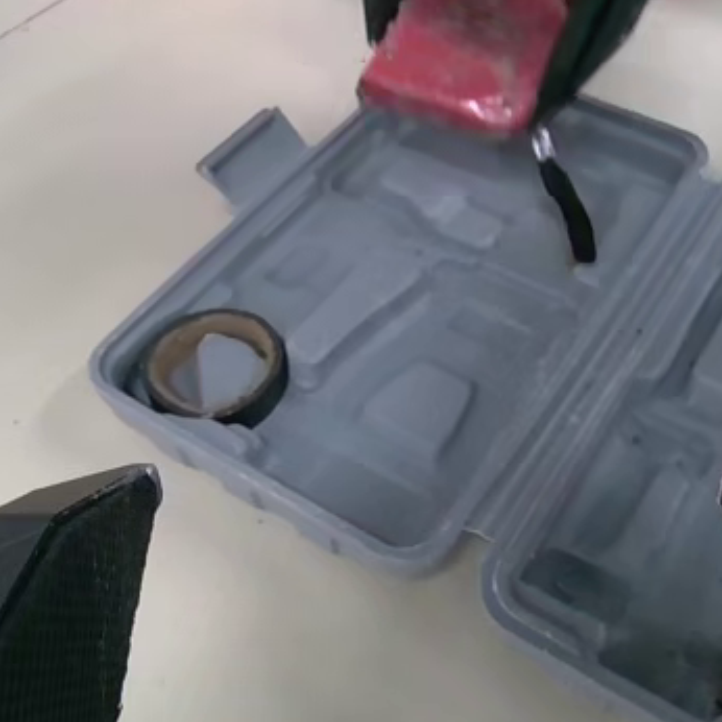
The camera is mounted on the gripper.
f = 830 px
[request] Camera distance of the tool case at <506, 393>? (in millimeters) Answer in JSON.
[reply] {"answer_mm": 245}
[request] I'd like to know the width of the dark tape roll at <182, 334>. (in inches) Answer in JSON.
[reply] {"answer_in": 1.8}
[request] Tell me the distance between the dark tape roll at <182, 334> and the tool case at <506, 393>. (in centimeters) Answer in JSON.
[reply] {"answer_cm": 10.0}
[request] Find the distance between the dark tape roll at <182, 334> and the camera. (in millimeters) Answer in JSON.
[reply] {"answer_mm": 254}
